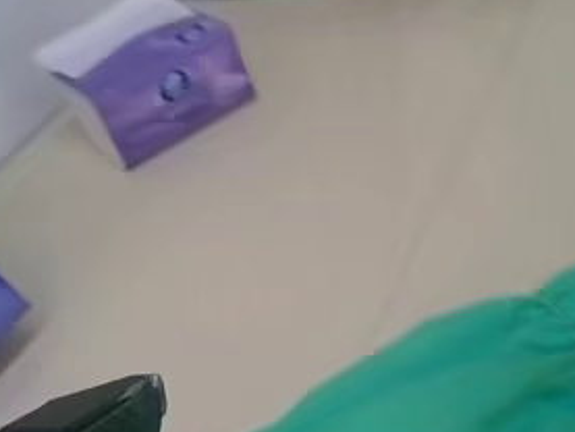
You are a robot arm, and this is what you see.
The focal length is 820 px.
Estimate the camera's range to pixel 206,77. Use centimetres. 63.0
At what distance from the camera does pixel 131,94 appear? Use centimetres. 60.7
Find the depth of pixel 11,352. Use centimetres. 47.5
Work out how far pixel 441,239 is from the camera's viewpoint. Use centimetres. 43.8
